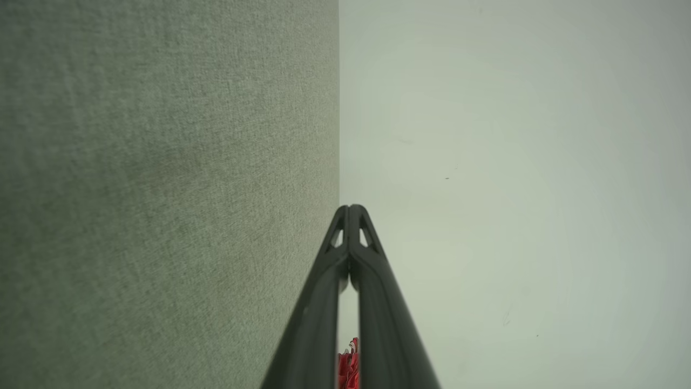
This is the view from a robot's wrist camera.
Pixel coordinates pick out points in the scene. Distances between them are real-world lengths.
The distance from the point at [580, 193] to the point at [596, 32] is 0.22 m.
The distance between the lens and the point at [596, 32] is 0.32 m.
Seen from the camera, the point at [589, 297] lies at a depth of 0.39 m.
The point at [495, 203] appears at a camera distance of 0.39 m.
Relative to the camera, the point at [572, 173] sits at a depth of 0.36 m.
